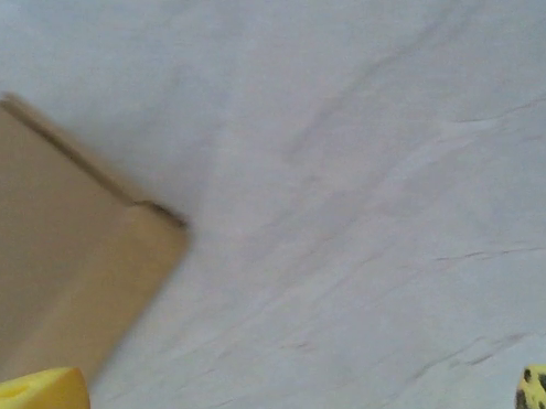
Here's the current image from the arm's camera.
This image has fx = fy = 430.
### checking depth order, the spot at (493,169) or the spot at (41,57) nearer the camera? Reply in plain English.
Weighing the spot at (493,169) against the spot at (41,57) for camera distance, the nearer is the spot at (493,169).

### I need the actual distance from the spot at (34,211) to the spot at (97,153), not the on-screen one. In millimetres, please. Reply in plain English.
The straight-line distance between the spot at (34,211) and the spot at (97,153) is 86 mm.

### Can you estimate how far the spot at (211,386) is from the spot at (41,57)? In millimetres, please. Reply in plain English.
The segment joining the spot at (41,57) and the spot at (211,386) has a length of 334 mm.

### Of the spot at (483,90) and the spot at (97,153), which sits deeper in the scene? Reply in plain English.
Between the spot at (483,90) and the spot at (97,153), the one lying at greater depth is the spot at (97,153).

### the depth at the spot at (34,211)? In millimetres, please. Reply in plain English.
The distance from the camera to the spot at (34,211) is 271 mm.

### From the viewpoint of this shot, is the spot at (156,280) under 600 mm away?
Yep

